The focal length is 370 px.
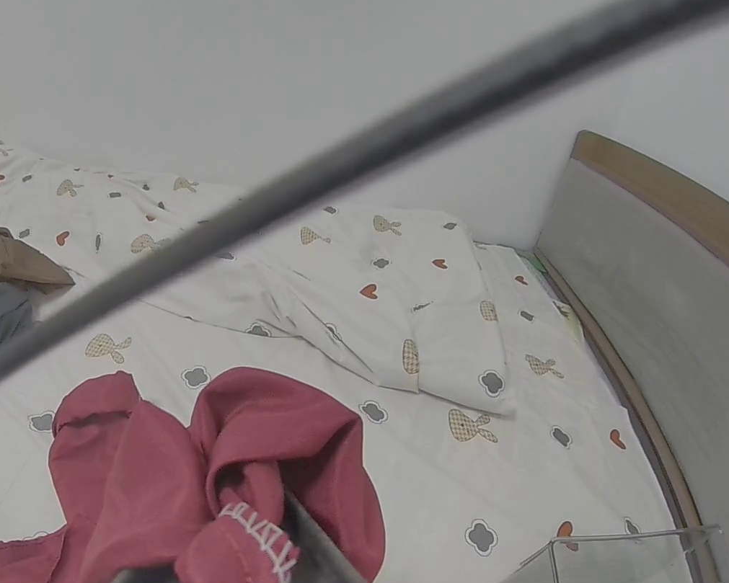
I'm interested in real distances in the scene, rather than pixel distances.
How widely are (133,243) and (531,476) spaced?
847mm

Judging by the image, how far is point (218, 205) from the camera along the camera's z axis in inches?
37.96

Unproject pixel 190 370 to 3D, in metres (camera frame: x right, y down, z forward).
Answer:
(-0.270, 0.129, 0.539)

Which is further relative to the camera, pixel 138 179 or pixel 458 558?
pixel 138 179

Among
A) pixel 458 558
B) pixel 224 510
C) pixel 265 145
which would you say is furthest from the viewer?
pixel 265 145

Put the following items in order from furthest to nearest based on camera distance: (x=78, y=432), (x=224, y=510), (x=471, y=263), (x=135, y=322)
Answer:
(x=471, y=263)
(x=135, y=322)
(x=78, y=432)
(x=224, y=510)

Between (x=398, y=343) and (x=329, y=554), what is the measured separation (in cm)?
56.6

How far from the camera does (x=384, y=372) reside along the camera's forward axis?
610mm

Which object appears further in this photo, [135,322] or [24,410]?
[135,322]

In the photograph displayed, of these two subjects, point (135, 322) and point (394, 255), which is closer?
point (135, 322)

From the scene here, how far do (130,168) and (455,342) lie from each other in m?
1.079

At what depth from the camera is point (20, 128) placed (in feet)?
2.867

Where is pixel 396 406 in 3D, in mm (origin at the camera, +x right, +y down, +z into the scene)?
(55, 181, 597)

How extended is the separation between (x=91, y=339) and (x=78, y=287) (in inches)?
7.28

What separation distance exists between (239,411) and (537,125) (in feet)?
4.080

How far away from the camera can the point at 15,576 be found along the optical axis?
0.193m

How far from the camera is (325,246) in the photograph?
868mm

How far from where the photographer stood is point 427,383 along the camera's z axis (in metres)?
0.610

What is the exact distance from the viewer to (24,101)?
82.9 cm

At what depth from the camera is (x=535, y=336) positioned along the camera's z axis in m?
0.864

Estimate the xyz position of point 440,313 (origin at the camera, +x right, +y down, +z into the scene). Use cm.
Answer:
(14.5, 4.0, 73.6)

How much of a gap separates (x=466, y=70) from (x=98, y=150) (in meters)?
1.149

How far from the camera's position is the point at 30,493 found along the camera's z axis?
293 millimetres
